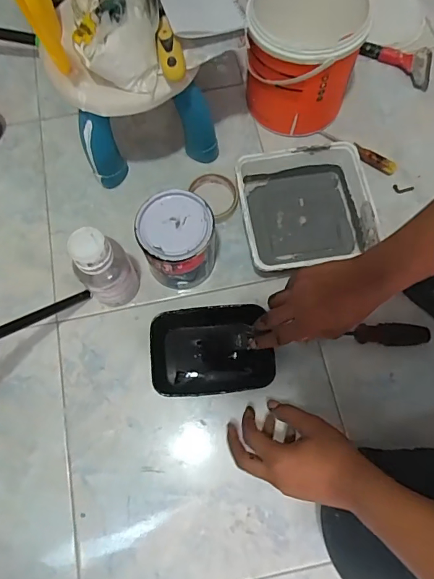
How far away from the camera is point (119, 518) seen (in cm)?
60.1

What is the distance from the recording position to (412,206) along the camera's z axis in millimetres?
728

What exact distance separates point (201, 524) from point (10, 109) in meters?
0.77

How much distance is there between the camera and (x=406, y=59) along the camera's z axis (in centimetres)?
80.4

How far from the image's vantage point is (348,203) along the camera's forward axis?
723 millimetres

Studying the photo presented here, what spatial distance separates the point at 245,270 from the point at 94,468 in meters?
0.36

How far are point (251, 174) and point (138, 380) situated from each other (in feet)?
1.24

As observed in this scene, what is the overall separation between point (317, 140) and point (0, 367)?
0.64 meters

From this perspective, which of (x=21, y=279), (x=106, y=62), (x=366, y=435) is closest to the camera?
(x=106, y=62)

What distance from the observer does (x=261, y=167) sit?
707mm

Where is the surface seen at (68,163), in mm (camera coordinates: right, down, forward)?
(-265, -226, 763)

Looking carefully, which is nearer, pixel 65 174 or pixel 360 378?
pixel 360 378

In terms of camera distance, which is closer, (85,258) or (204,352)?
(85,258)

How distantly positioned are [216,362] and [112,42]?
0.45 metres

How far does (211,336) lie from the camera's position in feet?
2.21

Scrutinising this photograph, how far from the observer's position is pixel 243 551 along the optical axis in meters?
0.59

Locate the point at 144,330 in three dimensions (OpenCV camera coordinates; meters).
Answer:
(-0.112, 0.062, 0.675)

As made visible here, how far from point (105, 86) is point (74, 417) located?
0.47 m

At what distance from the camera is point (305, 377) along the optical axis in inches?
25.79

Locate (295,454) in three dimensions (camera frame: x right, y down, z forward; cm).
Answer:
(8.2, 17.4, 47.3)

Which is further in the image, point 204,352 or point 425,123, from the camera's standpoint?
point 425,123

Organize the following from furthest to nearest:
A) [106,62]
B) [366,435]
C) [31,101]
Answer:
[31,101]
[366,435]
[106,62]

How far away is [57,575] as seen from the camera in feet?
1.93
